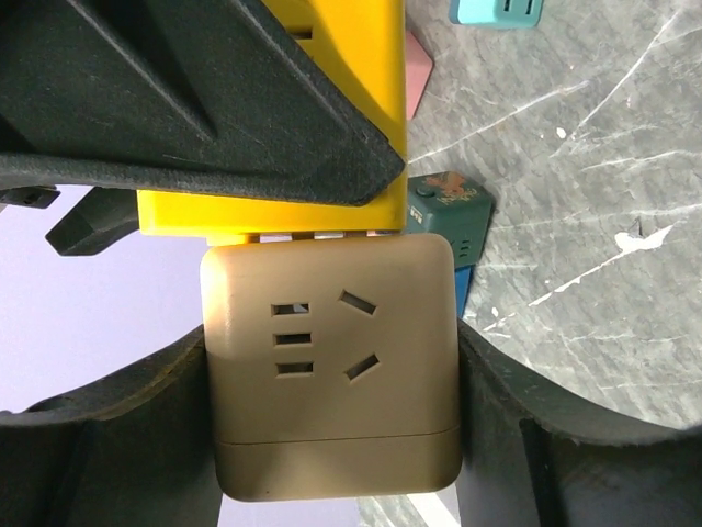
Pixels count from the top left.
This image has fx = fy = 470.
How far away from the viewer does the beige adapter at pixel (328,329) sit (cm)? Round it.
10 centimetres
What is the depth value of the worktop at pixel (670,165) (cm)? Round it.
23 centimetres
If I'm looking through this camera, how far away is the point at (98,275) (cm)? Round it.
71 centimetres
does the camera sit more than 5 centimetres from the point at (150,170)
yes
I'd like to know the distance between the beige adapter at pixel (328,329) and the worktop at pixel (670,165). [cm] Round it.
22 centimetres
